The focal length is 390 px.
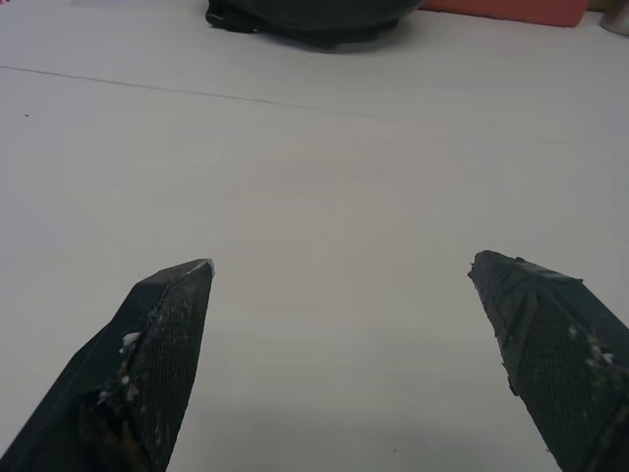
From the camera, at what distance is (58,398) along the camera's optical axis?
5.6cm

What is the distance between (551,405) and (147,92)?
1.067 feet

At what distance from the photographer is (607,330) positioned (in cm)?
6.3

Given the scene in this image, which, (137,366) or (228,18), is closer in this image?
(137,366)

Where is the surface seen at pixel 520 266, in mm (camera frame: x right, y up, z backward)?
(44, -6, -83)

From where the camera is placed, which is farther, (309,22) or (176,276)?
(309,22)

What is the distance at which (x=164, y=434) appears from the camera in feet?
0.228

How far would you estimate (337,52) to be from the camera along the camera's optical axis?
1.270 ft

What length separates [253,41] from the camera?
0.398m

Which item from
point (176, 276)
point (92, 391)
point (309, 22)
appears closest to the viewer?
point (92, 391)

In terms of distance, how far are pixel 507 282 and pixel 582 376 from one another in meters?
0.026

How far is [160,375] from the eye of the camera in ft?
0.223

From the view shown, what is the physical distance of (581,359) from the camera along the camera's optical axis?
0.064 metres

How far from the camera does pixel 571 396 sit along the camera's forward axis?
0.066m

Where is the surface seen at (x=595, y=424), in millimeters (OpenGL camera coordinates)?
(45, -30, -61)

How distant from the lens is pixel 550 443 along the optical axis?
7.1 cm

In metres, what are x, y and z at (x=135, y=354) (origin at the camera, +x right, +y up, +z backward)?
(-0.028, -0.019, -0.061)

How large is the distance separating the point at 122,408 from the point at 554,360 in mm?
74

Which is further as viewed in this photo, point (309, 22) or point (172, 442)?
point (309, 22)

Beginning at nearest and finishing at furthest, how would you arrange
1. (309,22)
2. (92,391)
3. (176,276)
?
(92,391), (176,276), (309,22)
